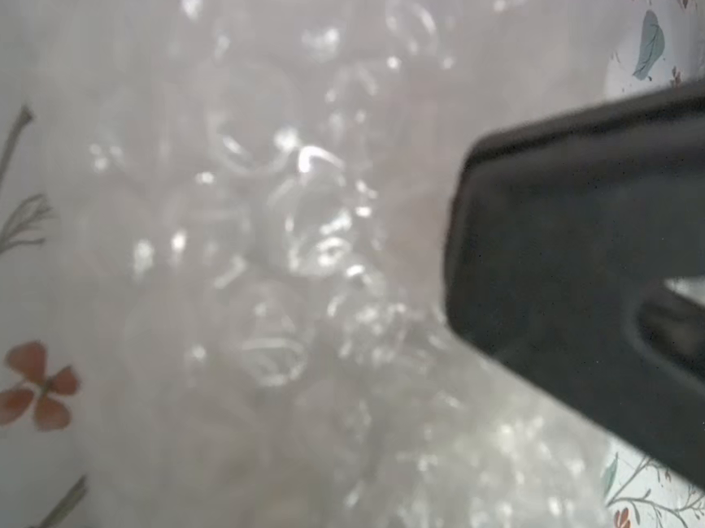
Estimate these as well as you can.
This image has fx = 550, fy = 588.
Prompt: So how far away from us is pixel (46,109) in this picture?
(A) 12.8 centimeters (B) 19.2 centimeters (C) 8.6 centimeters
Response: (C) 8.6 centimeters

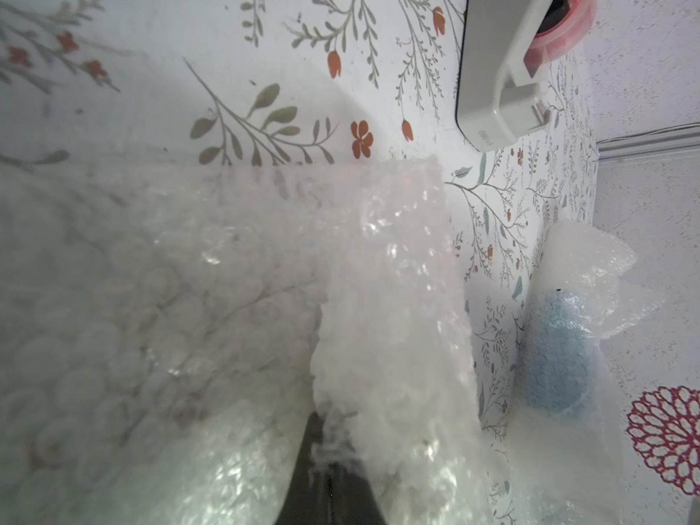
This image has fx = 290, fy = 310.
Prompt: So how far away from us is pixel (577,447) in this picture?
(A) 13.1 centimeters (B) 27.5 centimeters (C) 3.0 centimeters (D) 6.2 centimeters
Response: (B) 27.5 centimeters

